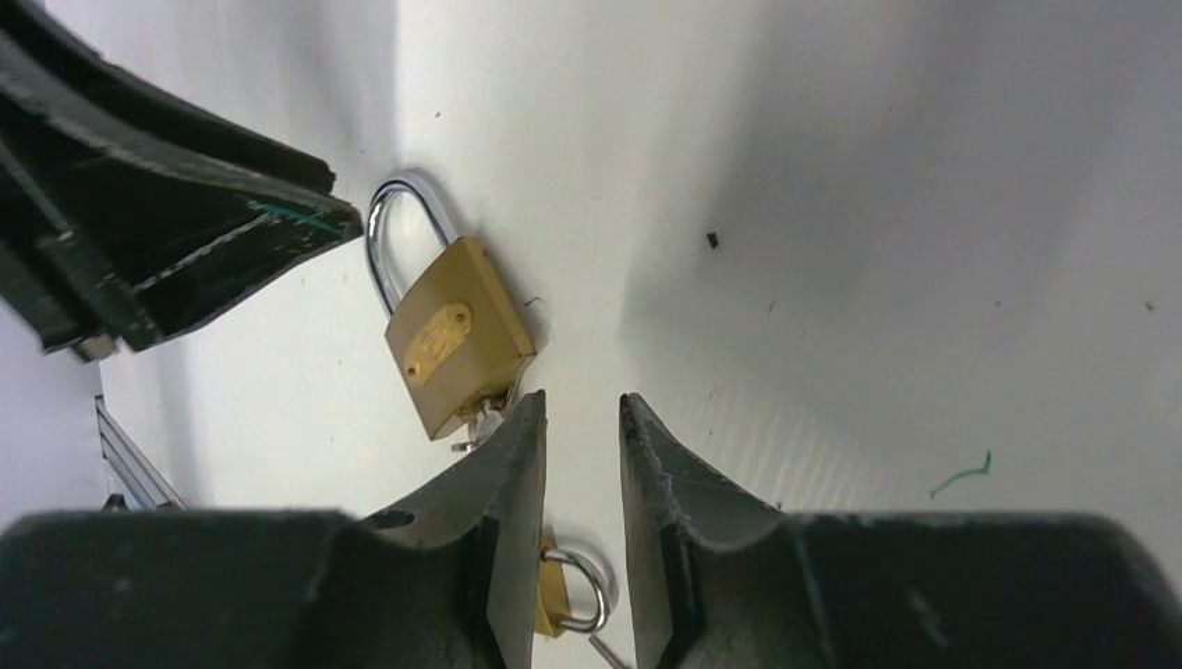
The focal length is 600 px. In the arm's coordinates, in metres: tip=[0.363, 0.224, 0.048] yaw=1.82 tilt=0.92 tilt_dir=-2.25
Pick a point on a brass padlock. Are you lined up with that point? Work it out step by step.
Brass padlock: pixel (457, 337)
Going straight down, the gripper lands at: (667, 372)
Gap right in the picture ≈ -0.075 m
Gap up in the picture ≈ 0.004 m
Picture right, in the arm's axes = (cos(yaw), sin(yaw)) = (cos(1.82), sin(1.82)) = (-0.247, 0.969)
Picture up, in the arm's axes = (-sin(yaw), cos(yaw)) = (-0.969, -0.247)
Move = gap right × picture right + gap up × picture up = -0.075 × (-0.247, 0.969) + 0.004 × (-0.969, -0.247) = (0.015, -0.074) m
Goal = tip + move = (0.363, 0.224) + (0.015, -0.074) = (0.378, 0.150) m
Distance to move = √(0.015² + (-0.074)²) = 0.076 m
Lined up (within 0.02 m)? 0.076 ≥ 0.02, so no
